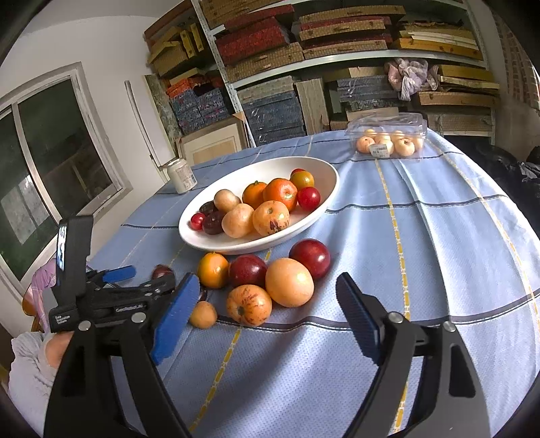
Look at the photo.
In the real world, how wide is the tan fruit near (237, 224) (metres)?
Around 0.046 m, I'd say.
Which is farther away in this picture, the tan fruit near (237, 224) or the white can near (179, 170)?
That's the white can.
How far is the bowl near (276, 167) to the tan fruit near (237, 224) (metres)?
It's about 0.197 m.
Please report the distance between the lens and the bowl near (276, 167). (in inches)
15.9 in from the camera.
